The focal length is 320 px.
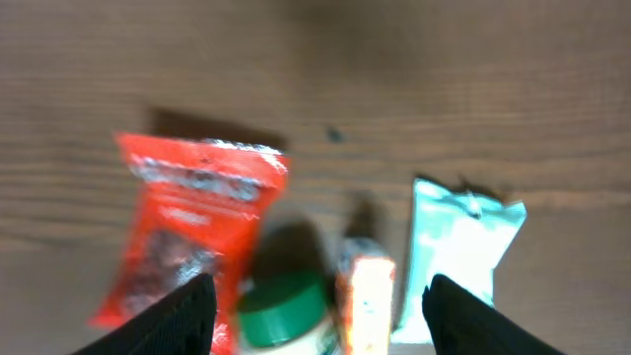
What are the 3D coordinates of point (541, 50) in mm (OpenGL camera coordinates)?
(185, 105, -262)

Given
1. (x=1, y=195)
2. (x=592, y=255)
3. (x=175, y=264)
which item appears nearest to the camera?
(x=175, y=264)

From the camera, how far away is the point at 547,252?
0.272 meters

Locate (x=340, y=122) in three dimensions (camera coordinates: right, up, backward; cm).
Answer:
(1.8, 4.4, -25.9)

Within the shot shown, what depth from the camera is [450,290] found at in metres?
0.081

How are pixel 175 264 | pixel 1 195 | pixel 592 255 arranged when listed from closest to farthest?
pixel 175 264
pixel 1 195
pixel 592 255

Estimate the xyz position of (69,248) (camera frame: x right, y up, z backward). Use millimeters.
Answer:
(-201, -57, -255)

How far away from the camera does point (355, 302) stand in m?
0.205

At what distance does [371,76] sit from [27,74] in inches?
10.61

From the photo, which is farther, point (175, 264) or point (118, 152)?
point (118, 152)

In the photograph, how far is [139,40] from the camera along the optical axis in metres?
0.249

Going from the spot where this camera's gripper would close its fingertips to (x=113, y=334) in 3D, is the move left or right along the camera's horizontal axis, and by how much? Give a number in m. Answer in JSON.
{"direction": "left", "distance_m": 0.039}

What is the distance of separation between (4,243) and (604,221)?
1.633ft

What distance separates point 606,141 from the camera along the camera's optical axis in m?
0.269

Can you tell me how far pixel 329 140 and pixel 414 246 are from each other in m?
0.106

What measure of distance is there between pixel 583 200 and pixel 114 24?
0.410m

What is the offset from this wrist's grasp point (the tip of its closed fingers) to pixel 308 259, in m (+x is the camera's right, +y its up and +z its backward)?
(-0.007, -0.034, -0.169)

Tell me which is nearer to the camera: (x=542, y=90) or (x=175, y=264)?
(x=175, y=264)

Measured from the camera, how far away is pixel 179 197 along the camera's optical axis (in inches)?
8.85

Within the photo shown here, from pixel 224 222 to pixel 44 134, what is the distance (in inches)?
6.48

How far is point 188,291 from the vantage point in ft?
0.272

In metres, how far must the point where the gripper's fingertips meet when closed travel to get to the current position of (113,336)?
0.052

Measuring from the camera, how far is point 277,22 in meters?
0.252

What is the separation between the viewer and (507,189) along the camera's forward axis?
0.268 m

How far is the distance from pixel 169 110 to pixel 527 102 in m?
0.293

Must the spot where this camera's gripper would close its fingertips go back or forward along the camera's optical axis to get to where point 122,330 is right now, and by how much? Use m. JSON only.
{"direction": "back", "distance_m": 0.033}
